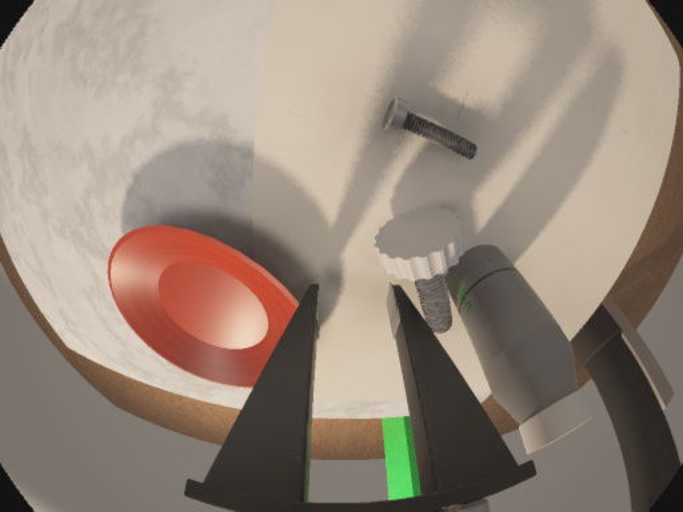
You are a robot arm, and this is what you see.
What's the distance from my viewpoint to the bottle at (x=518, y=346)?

3.0 in

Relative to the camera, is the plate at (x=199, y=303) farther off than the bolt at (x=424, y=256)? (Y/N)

Y

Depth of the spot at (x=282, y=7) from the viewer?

2.4 in

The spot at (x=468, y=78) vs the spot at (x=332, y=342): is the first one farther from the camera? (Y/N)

N

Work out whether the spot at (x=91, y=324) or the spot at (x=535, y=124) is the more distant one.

The spot at (x=91, y=324)

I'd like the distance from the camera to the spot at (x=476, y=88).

3.2 in

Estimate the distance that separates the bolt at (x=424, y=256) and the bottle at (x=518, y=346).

2.1 in

